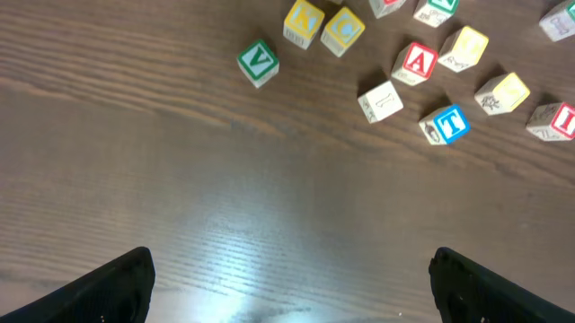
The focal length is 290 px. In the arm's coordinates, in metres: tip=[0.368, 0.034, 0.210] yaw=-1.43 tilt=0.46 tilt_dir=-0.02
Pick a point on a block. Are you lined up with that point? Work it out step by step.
Block: pixel (344, 30)
Going straight down, the gripper lands at: (272, 191)
Offset right in the picture: about 0.067 m
Offset up in the picture: about 0.160 m
Picture right, in the arm's axes = (cos(yaw), sin(yaw)) = (cos(-1.43), sin(-1.43)) = (0.140, -0.990)
Picture up, in the arm's axes = (-sin(yaw), cos(yaw)) = (0.990, 0.140)
Move = offset right * picture right + offset up * picture up = 0.067 * (0.140, -0.990) + 0.160 * (0.990, 0.140) = (0.168, -0.044) m
Goal = tip + move = (0.368, 0.034) + (0.168, -0.044) = (0.536, -0.010) m
Length of the move = sqrt(0.168^2 + (-0.044)^2) = 0.174 m
Lined up (within 0.02 m)? 0.174 >= 0.02, so no
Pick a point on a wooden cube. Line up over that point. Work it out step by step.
Wooden cube: pixel (416, 61)
Going straight down, the gripper lands at: (272, 191)
Offset right in the picture: about 0.140 m
Offset up in the picture: about 0.133 m
Picture right, in the arm's axes = (cos(yaw), sin(yaw)) = (cos(-1.43), sin(-1.43)) = (0.140, -0.990)
Picture up, in the arm's axes = (-sin(yaw), cos(yaw)) = (0.990, 0.140)
Move = offset right * picture right + offset up * picture up = 0.140 * (0.140, -0.990) + 0.133 * (0.990, 0.140) = (0.151, -0.120) m
Goal = tip + move = (0.368, 0.034) + (0.151, -0.120) = (0.519, -0.086) m
Length of the move = sqrt(0.151^2 + (-0.120)^2) = 0.193 m
Lined up to begin with (within 0.02 m)? 0.193 >= 0.02, so no
